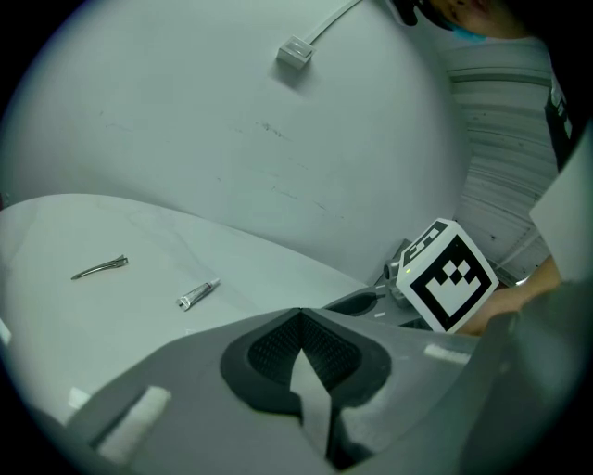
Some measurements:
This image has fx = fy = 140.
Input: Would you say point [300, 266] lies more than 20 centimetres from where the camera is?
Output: yes
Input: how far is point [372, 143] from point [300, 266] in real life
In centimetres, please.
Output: Somewhere around 53.4 centimetres.
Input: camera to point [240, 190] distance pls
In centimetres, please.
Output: Maybe 37.7 centimetres.
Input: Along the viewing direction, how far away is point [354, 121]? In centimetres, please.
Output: Somewhere near 38.1 centimetres.
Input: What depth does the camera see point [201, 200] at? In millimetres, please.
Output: Somewhere near 348 millimetres.
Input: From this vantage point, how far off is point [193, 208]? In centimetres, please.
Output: That's 34.7 centimetres.
